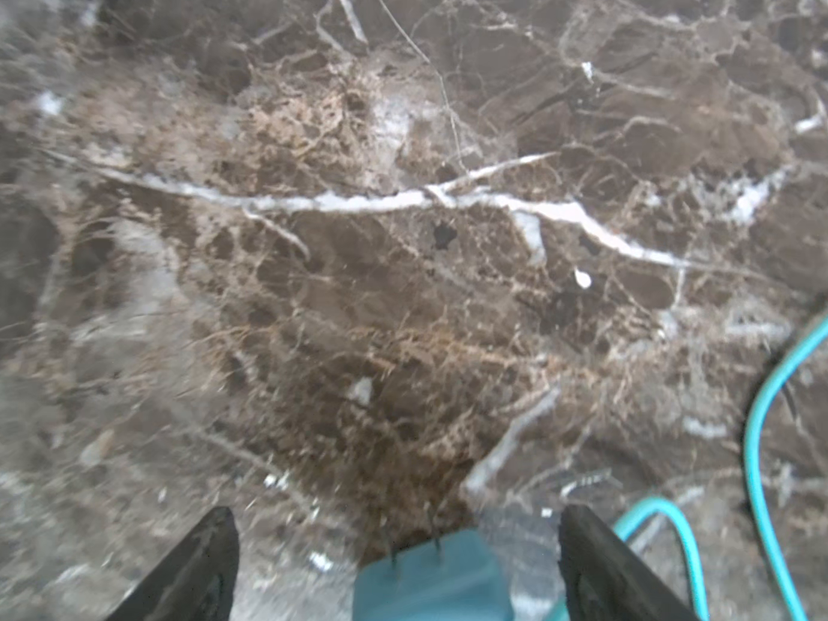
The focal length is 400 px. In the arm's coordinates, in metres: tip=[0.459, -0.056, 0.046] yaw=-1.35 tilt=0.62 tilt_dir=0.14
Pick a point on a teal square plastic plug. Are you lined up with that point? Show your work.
Teal square plastic plug: at (428, 602)
Going straight down, the gripper lands at: (386, 489)
Offset right in the picture ≈ 0.010 m
Offset up in the picture ≈ -0.020 m
Picture right, in the arm's axes = (cos(yaw), sin(yaw)) = (cos(-1.35), sin(-1.35)) = (0.219, -0.976)
Picture up, in the arm's axes = (-sin(yaw), cos(yaw)) = (0.976, 0.219)
Move = offset right × picture right + offset up × picture up = 0.010 × (0.219, -0.976) + (-0.020) × (0.976, 0.219) = (-0.017, -0.014) m
Target = tip + move = (0.459, -0.056) + (-0.017, -0.014) = (0.442, -0.070) m
Length of the move = √((-0.017)² + (-0.014)²) = 0.022 m
Lined up (within 0.02 m)? 0.022 ≥ 0.02, so no
